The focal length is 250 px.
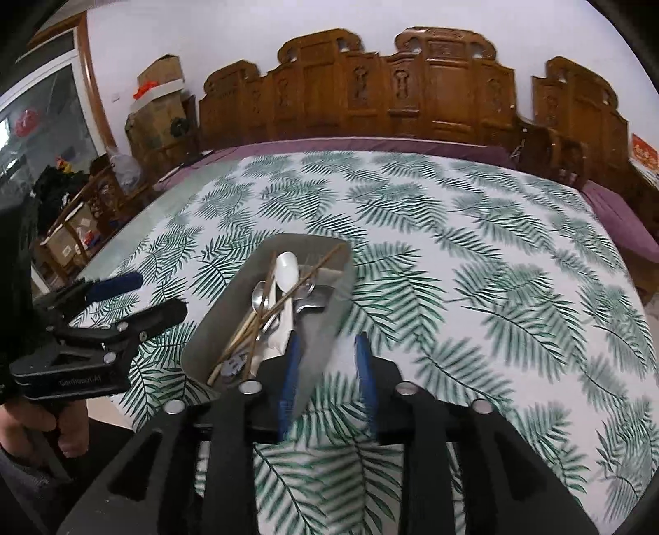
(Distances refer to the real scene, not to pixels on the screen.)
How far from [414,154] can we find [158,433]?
2.410ft

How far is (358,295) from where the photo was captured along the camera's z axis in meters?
0.304

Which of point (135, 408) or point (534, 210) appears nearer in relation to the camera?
point (135, 408)

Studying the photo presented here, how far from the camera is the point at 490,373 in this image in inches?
7.96

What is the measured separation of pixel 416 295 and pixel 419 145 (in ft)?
3.311

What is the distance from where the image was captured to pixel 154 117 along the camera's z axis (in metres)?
1.257

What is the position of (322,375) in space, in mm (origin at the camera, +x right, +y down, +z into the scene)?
(-6, 97, 237)

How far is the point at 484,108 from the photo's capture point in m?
0.854

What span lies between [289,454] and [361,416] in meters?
0.074

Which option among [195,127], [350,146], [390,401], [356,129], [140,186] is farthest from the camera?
[195,127]

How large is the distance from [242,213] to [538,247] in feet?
1.858

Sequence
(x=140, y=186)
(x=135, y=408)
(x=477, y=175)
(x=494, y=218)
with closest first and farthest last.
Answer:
1. (x=135, y=408)
2. (x=494, y=218)
3. (x=477, y=175)
4. (x=140, y=186)

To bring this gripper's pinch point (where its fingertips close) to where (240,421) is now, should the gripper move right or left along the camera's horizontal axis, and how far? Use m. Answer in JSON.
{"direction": "left", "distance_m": 0.026}

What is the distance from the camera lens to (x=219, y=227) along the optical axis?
1.585ft

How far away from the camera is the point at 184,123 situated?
140.3 cm

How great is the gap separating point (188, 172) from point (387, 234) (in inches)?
56.88

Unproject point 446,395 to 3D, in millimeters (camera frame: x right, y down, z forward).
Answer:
(110, 110, 200)

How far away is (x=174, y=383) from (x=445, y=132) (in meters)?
1.376

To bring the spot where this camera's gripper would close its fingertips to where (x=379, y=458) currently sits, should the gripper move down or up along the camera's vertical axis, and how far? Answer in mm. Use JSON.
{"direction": "down", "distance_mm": 116}

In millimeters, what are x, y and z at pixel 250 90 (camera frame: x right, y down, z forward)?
(-515, -1241, 1284)

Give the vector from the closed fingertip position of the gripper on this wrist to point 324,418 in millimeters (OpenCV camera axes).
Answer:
(-4, 92, 76)

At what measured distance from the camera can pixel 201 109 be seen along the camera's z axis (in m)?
1.492

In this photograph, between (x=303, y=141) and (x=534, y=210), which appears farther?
(x=303, y=141)

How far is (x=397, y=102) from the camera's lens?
103.2 centimetres

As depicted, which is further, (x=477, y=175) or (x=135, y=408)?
(x=477, y=175)

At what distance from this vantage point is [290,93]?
121.1 cm

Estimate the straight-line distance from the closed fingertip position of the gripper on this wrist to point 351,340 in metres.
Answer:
0.137
